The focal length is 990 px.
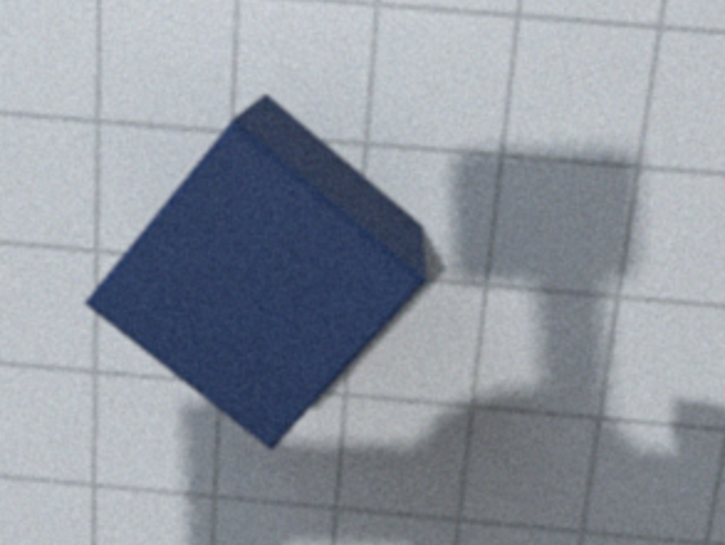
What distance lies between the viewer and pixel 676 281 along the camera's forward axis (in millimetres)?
230

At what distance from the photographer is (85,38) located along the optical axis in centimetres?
21.9

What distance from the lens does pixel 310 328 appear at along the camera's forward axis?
0.613ft

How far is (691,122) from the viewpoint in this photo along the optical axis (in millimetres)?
219

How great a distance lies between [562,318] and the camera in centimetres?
23.3

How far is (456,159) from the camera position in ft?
0.73

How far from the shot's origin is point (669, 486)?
0.802ft

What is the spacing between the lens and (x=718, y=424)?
23.9cm

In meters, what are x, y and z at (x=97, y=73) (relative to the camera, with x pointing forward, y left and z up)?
(0.221, 0.060, 0.045)

